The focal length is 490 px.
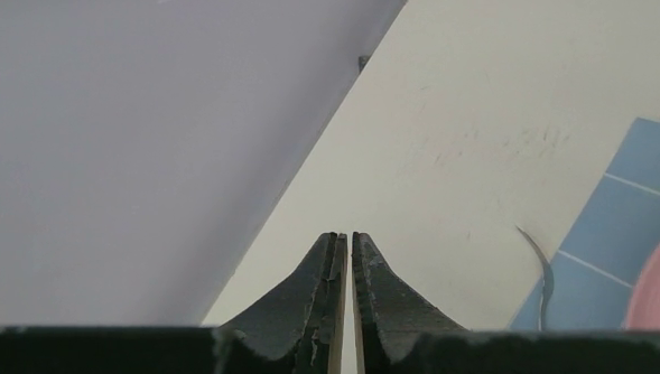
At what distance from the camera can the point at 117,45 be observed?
482mm

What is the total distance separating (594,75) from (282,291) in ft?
1.598

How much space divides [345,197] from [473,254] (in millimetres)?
174

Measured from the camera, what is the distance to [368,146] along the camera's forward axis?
1.935ft

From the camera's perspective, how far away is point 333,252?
12.1cm

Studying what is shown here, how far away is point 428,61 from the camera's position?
59.5 centimetres

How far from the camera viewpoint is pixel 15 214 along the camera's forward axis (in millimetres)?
481

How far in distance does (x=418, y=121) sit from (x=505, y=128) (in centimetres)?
10.6

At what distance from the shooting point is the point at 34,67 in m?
0.441

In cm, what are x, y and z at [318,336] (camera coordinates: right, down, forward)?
(-0.1, 2.3, 7.4)

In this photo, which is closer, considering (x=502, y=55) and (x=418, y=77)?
(x=502, y=55)

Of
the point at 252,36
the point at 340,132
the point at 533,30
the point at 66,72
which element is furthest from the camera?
the point at 340,132

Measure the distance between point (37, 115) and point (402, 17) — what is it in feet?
1.497

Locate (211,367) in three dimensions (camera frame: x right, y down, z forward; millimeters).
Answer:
(-8, 12, 31)

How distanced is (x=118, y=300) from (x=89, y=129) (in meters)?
0.222

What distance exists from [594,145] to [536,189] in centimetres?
6.8

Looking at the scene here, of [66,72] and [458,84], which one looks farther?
[458,84]

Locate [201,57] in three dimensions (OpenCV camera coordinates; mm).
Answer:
(-144, -149, 547)

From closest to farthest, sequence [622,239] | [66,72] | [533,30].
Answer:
[622,239], [66,72], [533,30]

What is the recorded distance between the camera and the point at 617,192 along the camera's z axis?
0.411m

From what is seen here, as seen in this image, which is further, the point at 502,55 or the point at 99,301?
the point at 99,301

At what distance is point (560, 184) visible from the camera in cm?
44.2

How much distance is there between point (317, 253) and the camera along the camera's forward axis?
0.120m
